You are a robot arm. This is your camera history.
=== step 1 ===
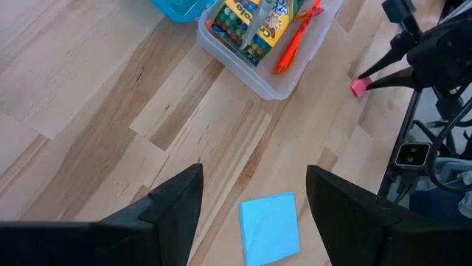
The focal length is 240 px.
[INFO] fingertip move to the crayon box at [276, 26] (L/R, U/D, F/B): right: 3.5 cm, up: 7.9 cm, forward: 20.8 cm
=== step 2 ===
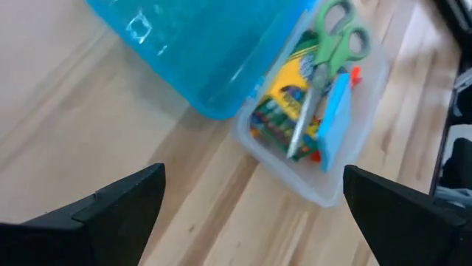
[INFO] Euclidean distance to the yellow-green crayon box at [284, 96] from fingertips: 11.7 cm
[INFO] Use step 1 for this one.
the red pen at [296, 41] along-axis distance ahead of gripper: 24.8 cm
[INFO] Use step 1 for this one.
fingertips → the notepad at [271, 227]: 20.9 cm
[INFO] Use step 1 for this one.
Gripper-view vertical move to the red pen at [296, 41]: up
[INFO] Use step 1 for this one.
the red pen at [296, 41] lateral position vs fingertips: right: 6.7 cm
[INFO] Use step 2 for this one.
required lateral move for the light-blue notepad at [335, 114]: right
